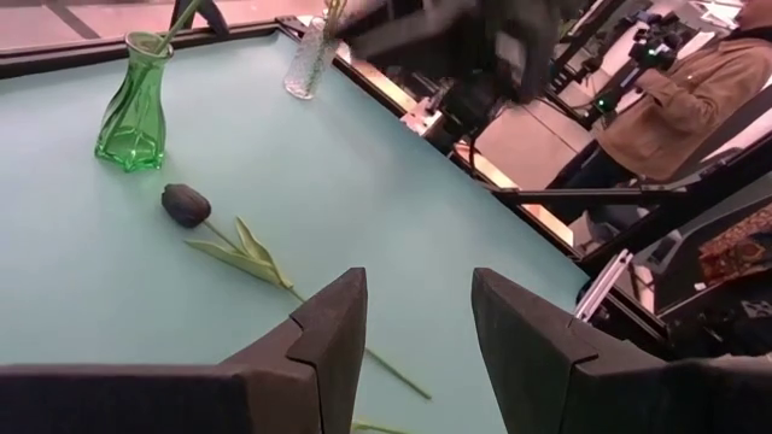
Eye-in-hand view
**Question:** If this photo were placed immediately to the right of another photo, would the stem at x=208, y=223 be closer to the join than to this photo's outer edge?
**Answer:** yes

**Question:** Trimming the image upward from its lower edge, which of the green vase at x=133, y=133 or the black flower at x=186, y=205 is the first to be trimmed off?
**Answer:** the black flower

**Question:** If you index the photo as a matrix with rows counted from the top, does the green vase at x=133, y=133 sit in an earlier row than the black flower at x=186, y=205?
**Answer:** yes

